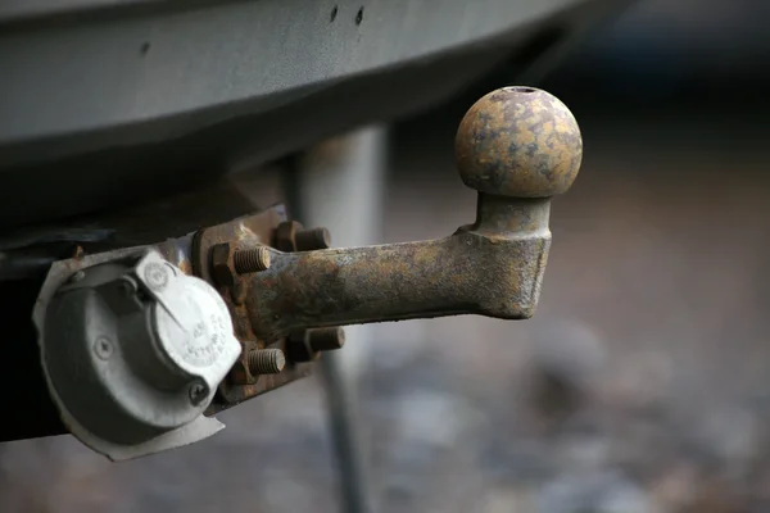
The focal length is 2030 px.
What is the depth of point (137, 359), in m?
0.770
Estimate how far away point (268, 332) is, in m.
0.863
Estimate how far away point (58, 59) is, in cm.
72.1
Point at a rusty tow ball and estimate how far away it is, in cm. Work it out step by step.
Location: (416, 272)
Edge pixels: (236, 334), (580, 159)
Size in pixels = √((580 - 236)² + (334 - 159)²) = 386 px
Actual size ≈ 15.4 cm
Depth = focal length · actual size / size in pixels = 2030 · 15.4 / 386 = 81.0 cm
